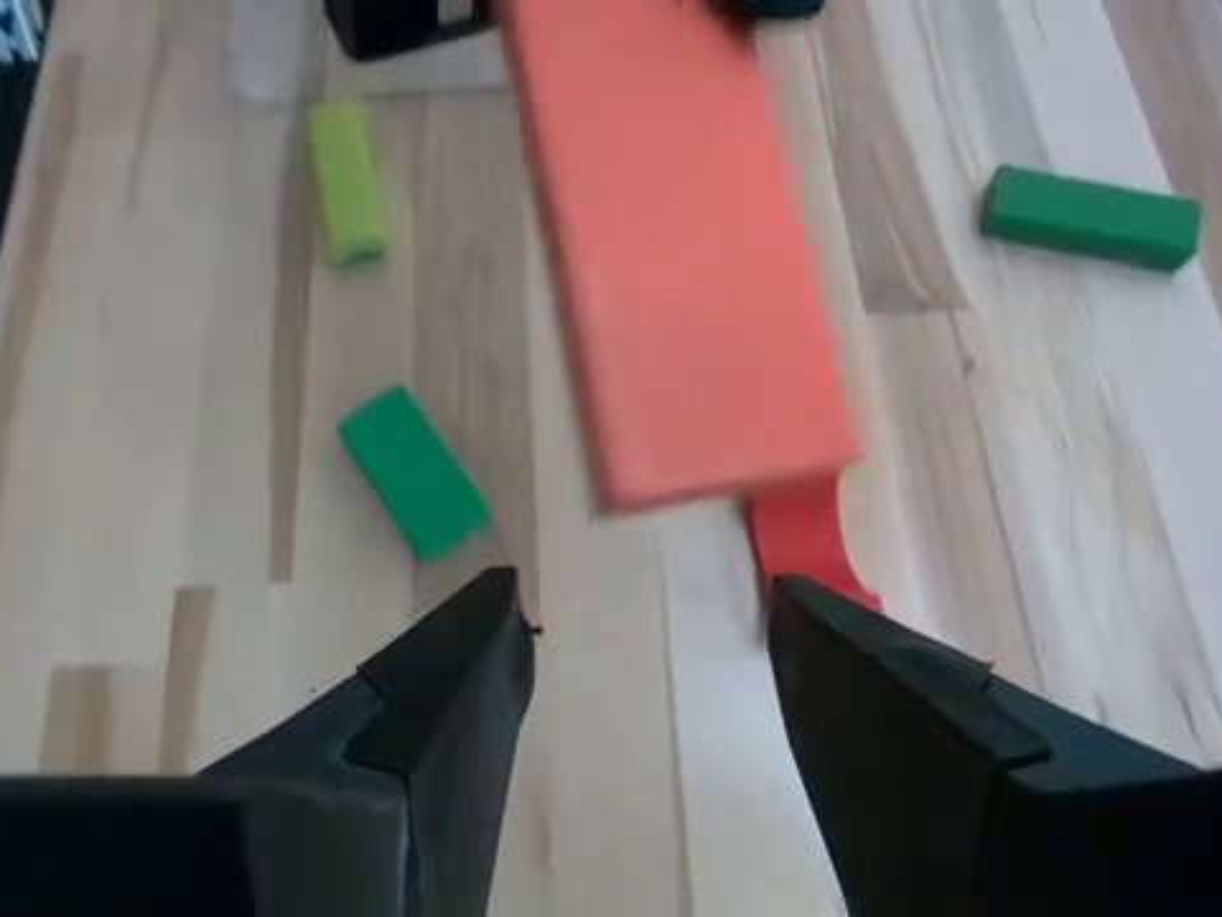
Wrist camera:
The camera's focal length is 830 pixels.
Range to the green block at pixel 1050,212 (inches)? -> The green block at pixel 1050,212 sits about 12.3 inches away.
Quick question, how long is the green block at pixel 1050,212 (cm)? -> Maybe 7.7 centimetres.
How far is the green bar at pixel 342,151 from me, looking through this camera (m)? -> Maybe 0.347 metres.
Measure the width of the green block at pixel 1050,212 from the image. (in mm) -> About 26 millimetres, judging by the image.
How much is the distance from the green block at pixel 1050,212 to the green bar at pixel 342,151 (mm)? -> It comes to 284 millimetres.
